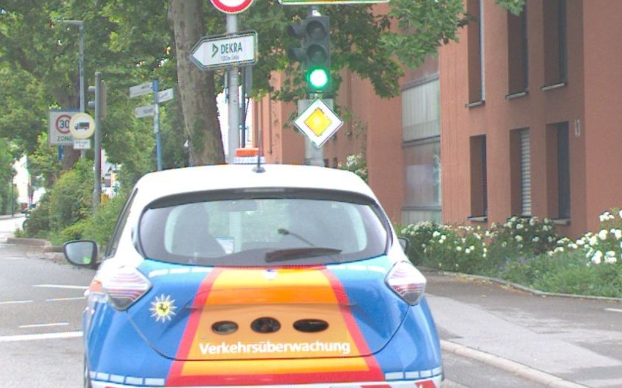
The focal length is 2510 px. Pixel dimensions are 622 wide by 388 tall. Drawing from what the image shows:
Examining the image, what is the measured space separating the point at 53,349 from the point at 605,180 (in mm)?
15995

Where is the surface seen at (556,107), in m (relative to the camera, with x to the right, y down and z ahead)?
(3.93, -1.37, 40.07)

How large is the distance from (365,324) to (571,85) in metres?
28.0

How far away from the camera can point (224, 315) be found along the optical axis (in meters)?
11.2

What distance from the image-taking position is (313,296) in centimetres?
1119

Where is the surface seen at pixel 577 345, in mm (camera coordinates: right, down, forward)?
(2132, 1210, 20009)

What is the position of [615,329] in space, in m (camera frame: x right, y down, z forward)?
(2.65, 1.17, 21.72)

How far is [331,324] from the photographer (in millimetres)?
11205

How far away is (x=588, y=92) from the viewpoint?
37.6 meters

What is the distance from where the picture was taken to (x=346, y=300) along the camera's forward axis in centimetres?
1125

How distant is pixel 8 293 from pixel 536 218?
10301mm

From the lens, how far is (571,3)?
1545 inches

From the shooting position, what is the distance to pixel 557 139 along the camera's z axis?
132 ft

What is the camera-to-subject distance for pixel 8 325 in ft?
82.5

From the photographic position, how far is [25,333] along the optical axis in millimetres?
24295
